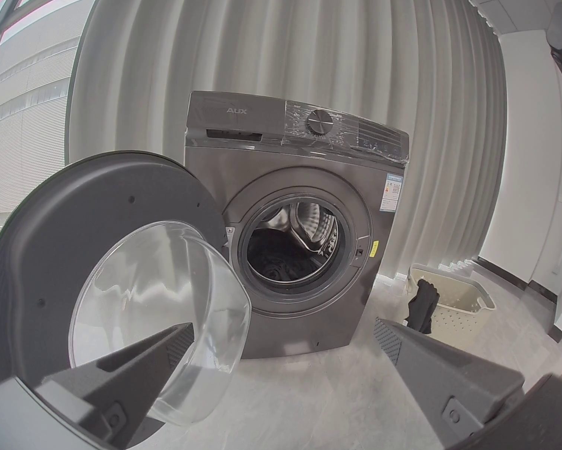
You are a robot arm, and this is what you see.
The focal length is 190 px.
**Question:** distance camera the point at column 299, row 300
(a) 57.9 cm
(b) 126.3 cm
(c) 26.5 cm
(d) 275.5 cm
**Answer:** a

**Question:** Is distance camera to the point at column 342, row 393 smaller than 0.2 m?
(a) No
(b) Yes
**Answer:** a

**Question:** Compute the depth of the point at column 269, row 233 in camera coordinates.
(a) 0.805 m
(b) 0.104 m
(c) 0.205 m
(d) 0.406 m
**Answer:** a

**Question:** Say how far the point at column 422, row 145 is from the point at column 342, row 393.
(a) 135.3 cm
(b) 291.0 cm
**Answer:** a

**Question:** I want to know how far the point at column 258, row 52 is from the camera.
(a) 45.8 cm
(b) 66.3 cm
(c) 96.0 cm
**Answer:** b

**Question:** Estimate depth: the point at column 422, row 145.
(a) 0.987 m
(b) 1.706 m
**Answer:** a

